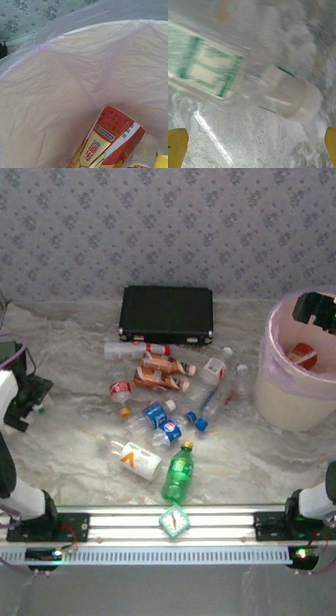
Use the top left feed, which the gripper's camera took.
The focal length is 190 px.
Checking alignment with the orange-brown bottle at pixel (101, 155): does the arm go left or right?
right
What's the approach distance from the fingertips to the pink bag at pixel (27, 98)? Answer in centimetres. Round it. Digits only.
11
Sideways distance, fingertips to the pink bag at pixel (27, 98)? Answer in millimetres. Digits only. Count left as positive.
37
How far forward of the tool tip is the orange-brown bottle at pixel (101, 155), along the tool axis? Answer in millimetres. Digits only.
145
